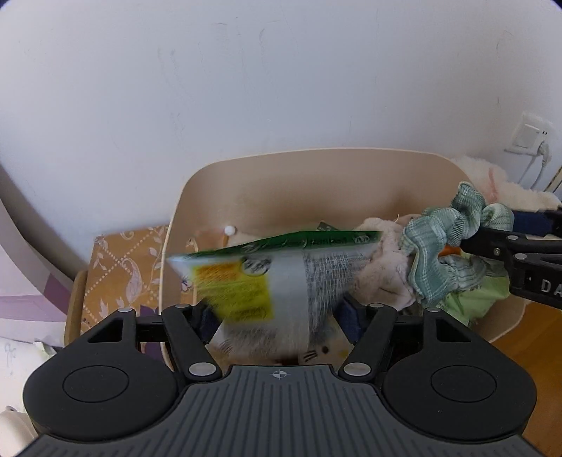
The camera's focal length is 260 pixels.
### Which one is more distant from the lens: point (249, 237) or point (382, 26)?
point (249, 237)

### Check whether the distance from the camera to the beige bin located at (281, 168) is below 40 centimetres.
yes

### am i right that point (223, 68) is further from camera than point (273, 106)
no

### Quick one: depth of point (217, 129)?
26.6 centimetres

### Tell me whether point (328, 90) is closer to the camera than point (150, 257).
yes

